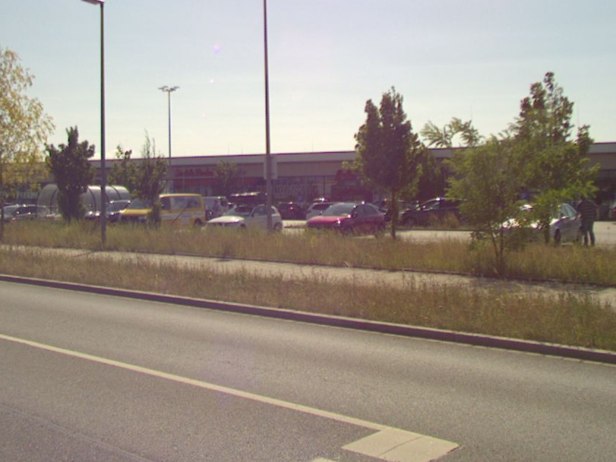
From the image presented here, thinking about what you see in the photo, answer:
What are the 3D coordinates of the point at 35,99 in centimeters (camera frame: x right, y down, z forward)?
(-1019, -474, 2701)

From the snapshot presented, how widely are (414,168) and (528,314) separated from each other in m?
16.2

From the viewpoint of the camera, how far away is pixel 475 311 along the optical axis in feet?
31.9

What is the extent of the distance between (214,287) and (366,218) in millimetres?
17340

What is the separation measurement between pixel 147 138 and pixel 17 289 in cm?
1807

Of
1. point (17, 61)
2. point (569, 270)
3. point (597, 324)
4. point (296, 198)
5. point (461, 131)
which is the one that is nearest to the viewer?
point (597, 324)

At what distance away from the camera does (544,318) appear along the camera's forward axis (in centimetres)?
876

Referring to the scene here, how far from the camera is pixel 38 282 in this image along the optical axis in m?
13.5

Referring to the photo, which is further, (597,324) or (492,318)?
(492,318)

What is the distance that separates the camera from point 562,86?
70.8ft

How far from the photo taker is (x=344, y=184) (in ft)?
254

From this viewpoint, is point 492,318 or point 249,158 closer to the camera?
point 492,318

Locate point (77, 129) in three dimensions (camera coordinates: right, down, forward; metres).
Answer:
(-10.46, -4.42, 33.02)

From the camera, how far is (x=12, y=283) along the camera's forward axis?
14.0 m

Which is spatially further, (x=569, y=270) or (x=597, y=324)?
(x=569, y=270)

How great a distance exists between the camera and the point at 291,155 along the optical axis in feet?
242

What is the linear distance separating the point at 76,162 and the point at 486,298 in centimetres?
2500

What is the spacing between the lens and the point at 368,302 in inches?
432

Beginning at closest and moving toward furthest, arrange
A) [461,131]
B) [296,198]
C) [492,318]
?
[492,318] < [461,131] < [296,198]

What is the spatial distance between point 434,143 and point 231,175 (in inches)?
2346

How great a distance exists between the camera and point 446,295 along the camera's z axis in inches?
446

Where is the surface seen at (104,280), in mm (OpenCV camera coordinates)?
(-3679, 893, 13352)

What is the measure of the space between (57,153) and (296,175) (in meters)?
47.3
